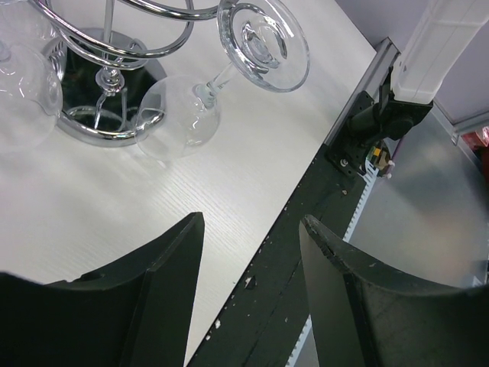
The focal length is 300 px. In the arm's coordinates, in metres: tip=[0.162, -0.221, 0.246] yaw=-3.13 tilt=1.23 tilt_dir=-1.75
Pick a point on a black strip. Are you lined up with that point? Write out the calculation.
Black strip: at (263, 315)
Going straight down, the gripper lands at: (158, 255)
Gap right in the image ≈ 0.141 m
Gap up in the image ≈ -0.071 m
Image right, in the arm's axes = (cos(yaw), sin(yaw)) = (cos(-3.13), sin(-3.13)) = (-1.000, -0.012)
Image up, in the arm's axes = (-sin(yaw), cos(yaw)) = (0.012, -1.000)
Move = gap right × image right + gap up × image up = 0.141 × (-1.000, -0.012) + (-0.071) × (0.012, -1.000) = (-0.142, 0.069) m
New position = tip + move = (0.162, -0.221) + (-0.142, 0.069) = (0.020, -0.152) m
Distance to move = √((-0.142)² + 0.069²) = 0.158 m
Lined up (within 0.02 m)? 0.158 ≥ 0.02, so no
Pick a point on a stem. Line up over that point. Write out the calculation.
Stem: at (208, 92)
Going straight down, the gripper lands at: (158, 255)
Gap right in the image ≈ -0.003 m
Gap up in the image ≈ 0.119 m
Image right, in the arm's axes = (cos(yaw), sin(yaw)) = (cos(-3.13), sin(-3.13)) = (-1.000, -0.012)
Image up, in the arm's axes = (-sin(yaw), cos(yaw)) = (0.012, -1.000)
Move = gap right × image right + gap up × image up = -0.003 × (-1.000, -0.012) + 0.119 × (0.012, -1.000) = (0.004, -0.119) m
New position = tip + move = (0.162, -0.221) + (0.004, -0.119) = (0.166, -0.340) m
Distance to move = √(0.004² + (-0.119)²) = 0.119 m
Lined up to begin with (within 0.02 m)? 0.119 ≥ 0.02, so no
